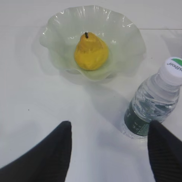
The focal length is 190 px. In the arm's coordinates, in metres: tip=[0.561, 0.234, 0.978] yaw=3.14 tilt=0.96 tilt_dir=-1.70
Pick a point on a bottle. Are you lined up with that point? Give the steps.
Bottle: at (155, 100)
Where the gripper would land if lowered straight down: (84, 180)
Error right in the picture ≈ 0.075 m
Error up in the picture ≈ 0.081 m
Picture right, in the arm's axes = (cos(yaw), sin(yaw)) = (cos(3.14), sin(3.14)) = (-1.000, 0.002)
Picture up, in the arm's axes = (-sin(yaw), cos(yaw)) = (-0.002, -1.000)
Move = error right × picture right + error up × picture up = 0.075 × (-1.000, 0.002) + 0.081 × (-0.002, -1.000) = (-0.075, -0.081) m
New position = tip + move = (0.561, 0.234) + (-0.075, -0.081) = (0.486, 0.153) m
Length of the move = √((-0.075)² + (-0.081)²) = 0.110 m
Lined up (within 0.02 m)? 0.110 ≥ 0.02, so no
